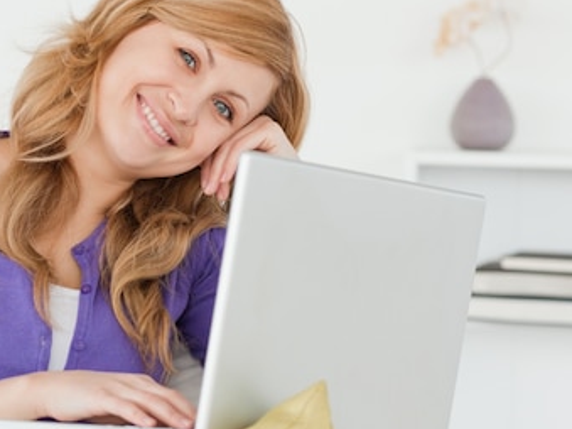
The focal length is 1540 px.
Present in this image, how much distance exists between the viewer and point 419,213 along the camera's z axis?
5.42 ft

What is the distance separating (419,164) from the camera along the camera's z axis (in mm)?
3293

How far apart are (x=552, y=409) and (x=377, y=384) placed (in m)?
1.74

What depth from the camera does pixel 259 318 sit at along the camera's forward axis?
59.6 inches

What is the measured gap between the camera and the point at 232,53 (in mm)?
1941

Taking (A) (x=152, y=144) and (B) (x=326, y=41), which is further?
(B) (x=326, y=41)

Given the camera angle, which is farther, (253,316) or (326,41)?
(326,41)

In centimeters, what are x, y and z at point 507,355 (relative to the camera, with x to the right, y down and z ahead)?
(48, 31, 333)

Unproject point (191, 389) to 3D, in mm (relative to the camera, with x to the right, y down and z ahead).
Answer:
(-129, 238, 2098)

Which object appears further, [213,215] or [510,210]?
[510,210]

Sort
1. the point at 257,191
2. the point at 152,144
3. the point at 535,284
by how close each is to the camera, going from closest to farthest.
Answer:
the point at 257,191 → the point at 152,144 → the point at 535,284

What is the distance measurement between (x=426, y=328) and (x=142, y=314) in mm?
468

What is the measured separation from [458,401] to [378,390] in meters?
1.71

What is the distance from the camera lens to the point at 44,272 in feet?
6.35

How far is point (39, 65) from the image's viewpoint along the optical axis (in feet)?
6.80

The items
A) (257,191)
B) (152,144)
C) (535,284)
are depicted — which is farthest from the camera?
(535,284)

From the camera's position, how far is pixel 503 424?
11.0 ft

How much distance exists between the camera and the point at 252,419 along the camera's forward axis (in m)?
1.58

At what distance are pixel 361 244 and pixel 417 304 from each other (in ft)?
0.40

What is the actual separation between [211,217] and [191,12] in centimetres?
35

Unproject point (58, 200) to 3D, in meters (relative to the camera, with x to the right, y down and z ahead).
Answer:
(-0.30, -0.02, 2.03)

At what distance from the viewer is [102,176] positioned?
2055 mm

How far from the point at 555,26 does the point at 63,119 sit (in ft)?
5.06
